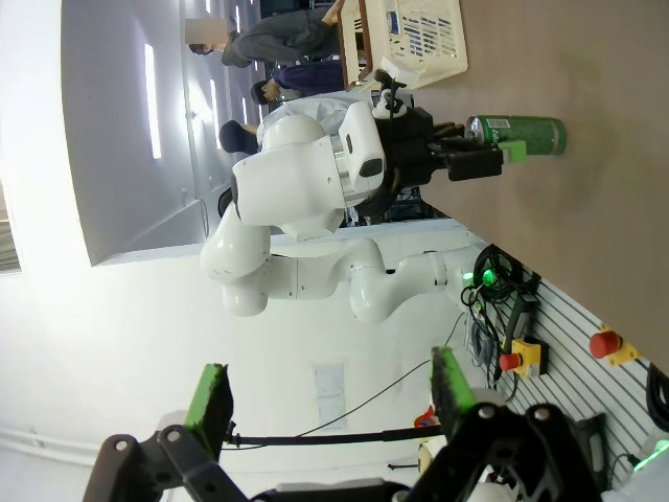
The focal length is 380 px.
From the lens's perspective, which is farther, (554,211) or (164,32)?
(164,32)

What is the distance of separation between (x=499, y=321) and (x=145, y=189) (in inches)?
110.67

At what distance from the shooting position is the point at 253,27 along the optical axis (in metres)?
1.677

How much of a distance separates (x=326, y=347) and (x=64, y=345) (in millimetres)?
1801

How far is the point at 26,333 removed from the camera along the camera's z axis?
6.624ft

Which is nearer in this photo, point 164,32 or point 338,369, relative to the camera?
point 338,369

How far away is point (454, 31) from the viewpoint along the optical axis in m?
0.618

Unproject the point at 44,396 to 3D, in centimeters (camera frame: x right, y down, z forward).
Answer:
(-227.4, 108.4, 217.9)

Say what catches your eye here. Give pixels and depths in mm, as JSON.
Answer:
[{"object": "can", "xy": [528, 135], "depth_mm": 409}]

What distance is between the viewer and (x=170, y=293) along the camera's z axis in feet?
6.493

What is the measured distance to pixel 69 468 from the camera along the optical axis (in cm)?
237.2

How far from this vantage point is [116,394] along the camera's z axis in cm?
217.4

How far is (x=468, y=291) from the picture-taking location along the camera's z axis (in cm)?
95.4

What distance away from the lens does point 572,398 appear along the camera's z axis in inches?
24.19

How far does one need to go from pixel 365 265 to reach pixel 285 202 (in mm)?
580

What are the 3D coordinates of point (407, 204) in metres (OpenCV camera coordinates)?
(0.730, -0.544, 3.710)

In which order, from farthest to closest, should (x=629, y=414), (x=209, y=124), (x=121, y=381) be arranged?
(x=209, y=124), (x=121, y=381), (x=629, y=414)

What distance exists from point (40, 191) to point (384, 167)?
7.590ft
